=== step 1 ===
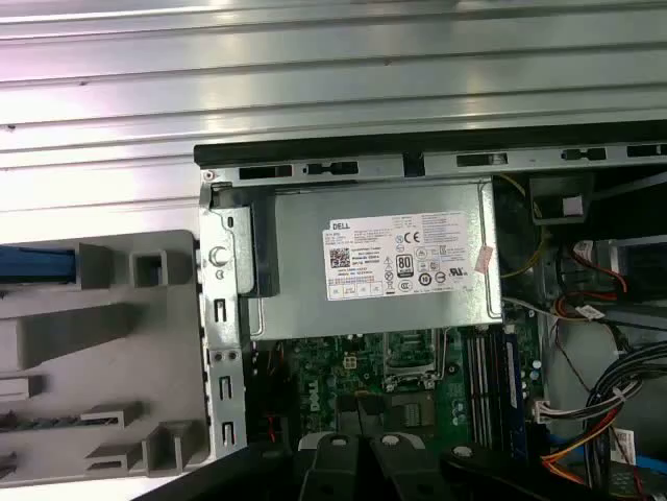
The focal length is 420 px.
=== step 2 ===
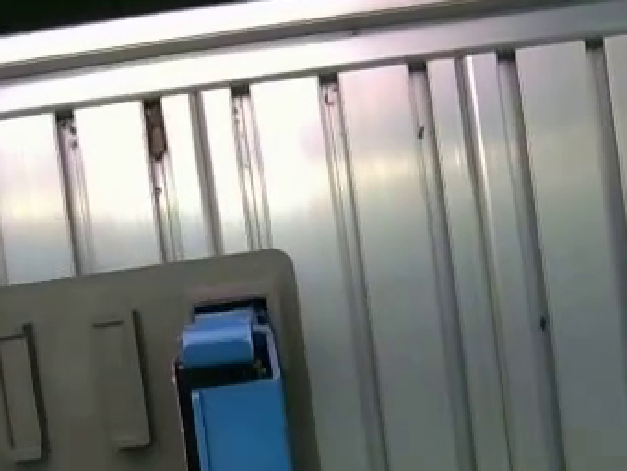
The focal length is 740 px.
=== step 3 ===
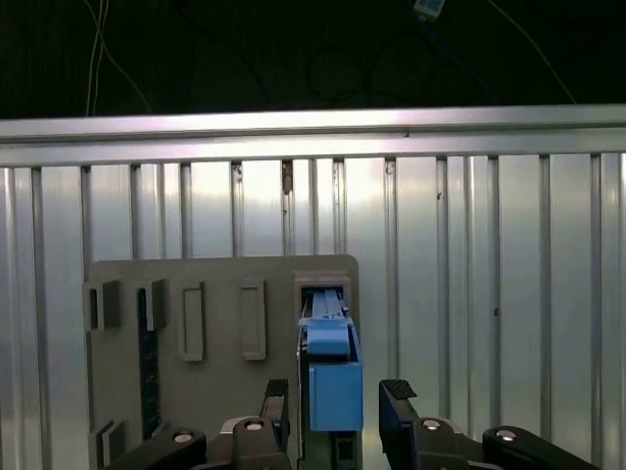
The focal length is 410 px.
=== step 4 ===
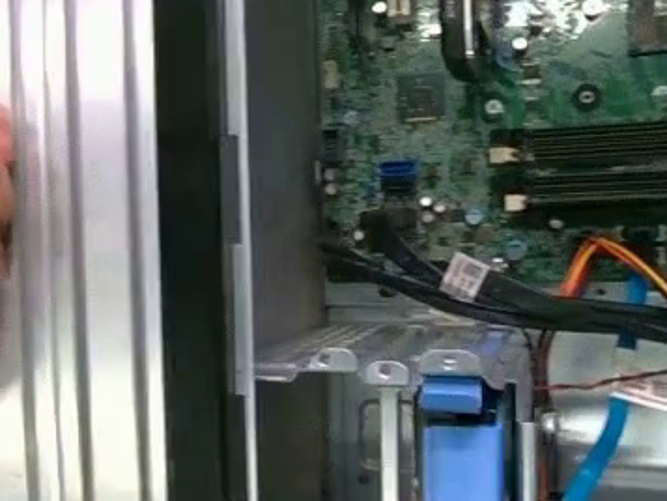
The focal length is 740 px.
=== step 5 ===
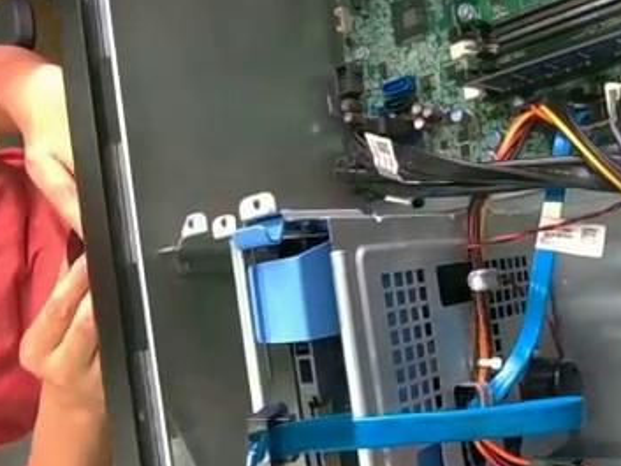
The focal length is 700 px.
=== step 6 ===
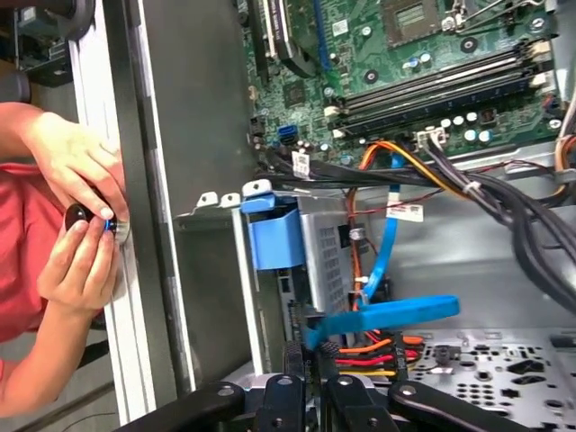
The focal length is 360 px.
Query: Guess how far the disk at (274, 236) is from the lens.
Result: About 0.189 metres
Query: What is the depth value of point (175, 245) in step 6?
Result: About 0.209 metres
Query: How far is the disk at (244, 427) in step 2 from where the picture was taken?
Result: About 0.166 metres
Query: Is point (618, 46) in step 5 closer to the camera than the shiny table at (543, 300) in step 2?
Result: Yes
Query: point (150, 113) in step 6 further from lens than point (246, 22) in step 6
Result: No
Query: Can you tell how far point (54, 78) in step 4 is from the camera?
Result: About 0.360 metres
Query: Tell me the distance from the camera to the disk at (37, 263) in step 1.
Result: About 0.288 metres
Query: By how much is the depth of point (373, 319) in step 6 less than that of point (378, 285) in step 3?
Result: 0.174 metres
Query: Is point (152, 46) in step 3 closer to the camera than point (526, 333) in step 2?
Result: No
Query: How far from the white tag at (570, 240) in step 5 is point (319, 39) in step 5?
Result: About 0.188 metres
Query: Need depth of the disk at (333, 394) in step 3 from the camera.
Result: About 0.156 metres
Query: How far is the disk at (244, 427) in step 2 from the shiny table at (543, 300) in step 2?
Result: About 0.214 metres
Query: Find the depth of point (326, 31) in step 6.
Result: About 0.320 metres
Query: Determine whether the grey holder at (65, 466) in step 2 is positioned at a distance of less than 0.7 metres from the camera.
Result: Yes
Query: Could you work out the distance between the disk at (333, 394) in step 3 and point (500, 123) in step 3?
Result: About 0.256 metres
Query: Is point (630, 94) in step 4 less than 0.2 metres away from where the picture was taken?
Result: No
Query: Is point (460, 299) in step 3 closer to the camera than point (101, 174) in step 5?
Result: No
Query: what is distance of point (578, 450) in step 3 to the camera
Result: About 0.316 metres
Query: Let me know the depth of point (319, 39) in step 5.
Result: About 0.377 metres
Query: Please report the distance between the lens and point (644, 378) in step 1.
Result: About 0.304 metres
